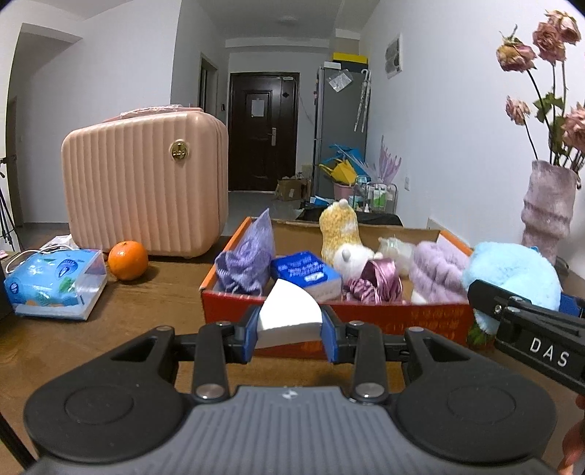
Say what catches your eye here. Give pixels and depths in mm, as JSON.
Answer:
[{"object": "orange box", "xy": [365, 314], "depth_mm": 219}, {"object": "yellow plush", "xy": [338, 230], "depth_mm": 379}]

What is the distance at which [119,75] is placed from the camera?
6.652 feet

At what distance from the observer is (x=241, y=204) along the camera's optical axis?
3979 mm

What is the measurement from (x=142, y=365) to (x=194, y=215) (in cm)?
35.4

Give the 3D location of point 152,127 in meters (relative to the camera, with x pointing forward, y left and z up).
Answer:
(0.341, 0.205, 0.173)

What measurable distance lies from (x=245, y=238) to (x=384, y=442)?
0.263 meters

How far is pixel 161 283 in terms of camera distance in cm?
36.2

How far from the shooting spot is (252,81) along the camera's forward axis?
160.12 inches

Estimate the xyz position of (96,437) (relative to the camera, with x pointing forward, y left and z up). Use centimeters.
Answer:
(3.4, 4.0, -3.9)

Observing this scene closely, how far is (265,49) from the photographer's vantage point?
3760 mm

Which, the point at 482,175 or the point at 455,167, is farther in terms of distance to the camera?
the point at 455,167

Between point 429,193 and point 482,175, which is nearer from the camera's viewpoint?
point 482,175

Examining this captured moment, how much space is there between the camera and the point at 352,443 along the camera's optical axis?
42 mm

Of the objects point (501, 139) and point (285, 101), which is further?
point (285, 101)

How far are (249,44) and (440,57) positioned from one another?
367.1 cm

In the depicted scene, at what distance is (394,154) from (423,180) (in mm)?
570

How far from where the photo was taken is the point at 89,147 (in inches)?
13.44

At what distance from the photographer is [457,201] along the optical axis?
3.733 feet
